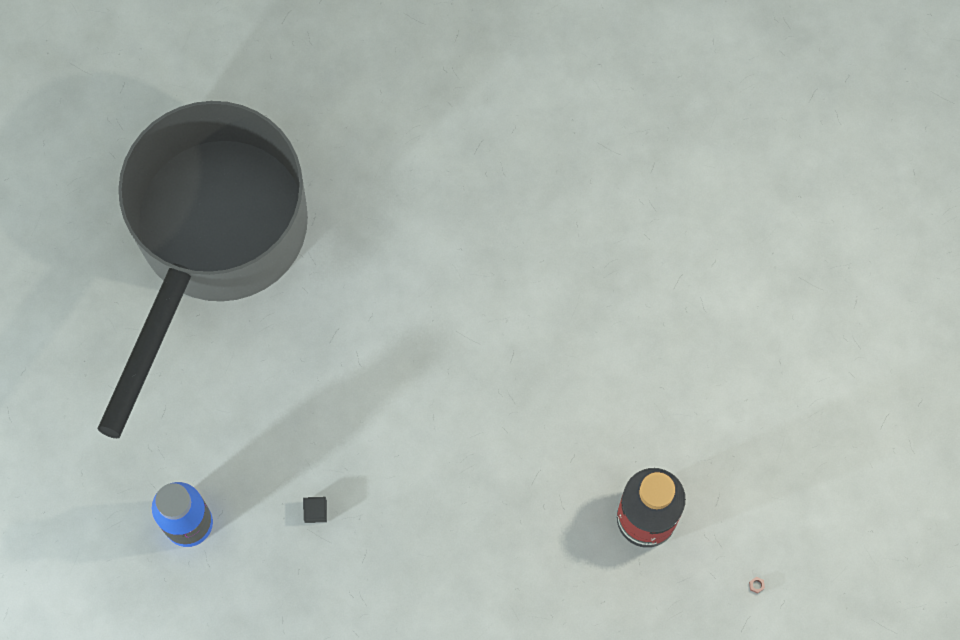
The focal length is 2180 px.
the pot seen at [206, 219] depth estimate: 2.10 meters.
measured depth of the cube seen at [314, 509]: 2.00 meters.
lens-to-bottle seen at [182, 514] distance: 1.92 meters.
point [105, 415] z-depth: 1.92 meters.
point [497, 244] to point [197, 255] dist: 0.29 meters.
